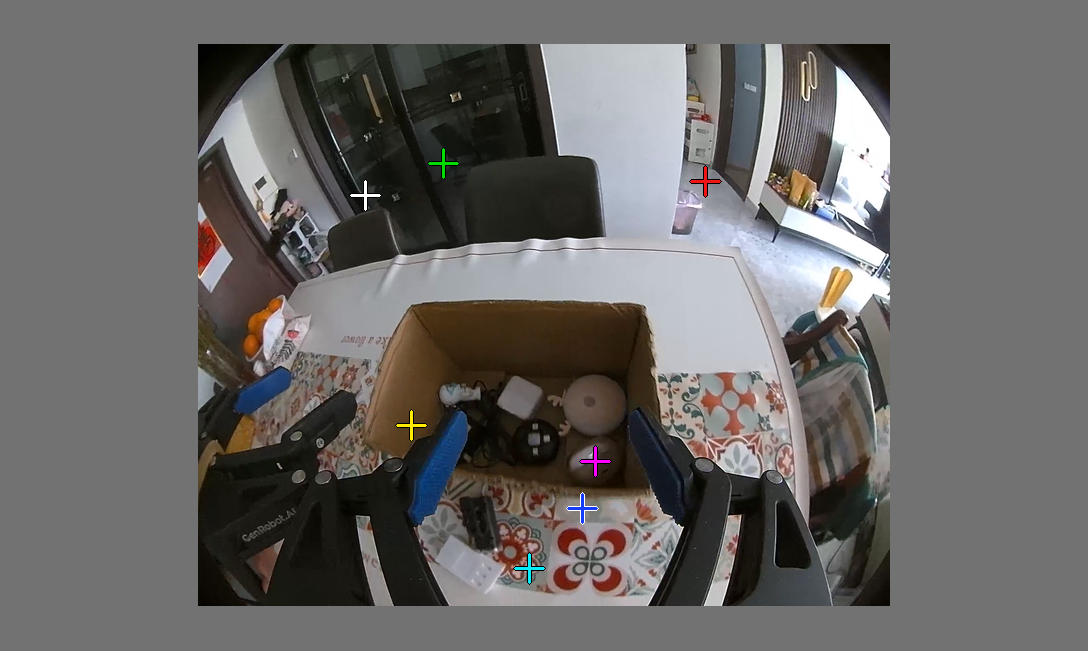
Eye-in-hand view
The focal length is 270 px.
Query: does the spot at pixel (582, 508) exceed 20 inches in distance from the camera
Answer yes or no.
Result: no
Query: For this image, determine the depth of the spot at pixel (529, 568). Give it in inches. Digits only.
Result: 8.7
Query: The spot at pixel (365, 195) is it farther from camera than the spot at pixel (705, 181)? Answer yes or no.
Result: no
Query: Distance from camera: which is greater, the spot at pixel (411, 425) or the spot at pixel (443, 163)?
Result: spot at pixel (443, 163)
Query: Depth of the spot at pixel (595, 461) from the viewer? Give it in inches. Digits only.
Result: 10.0
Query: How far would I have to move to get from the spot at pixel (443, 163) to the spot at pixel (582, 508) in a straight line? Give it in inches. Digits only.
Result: 63.3
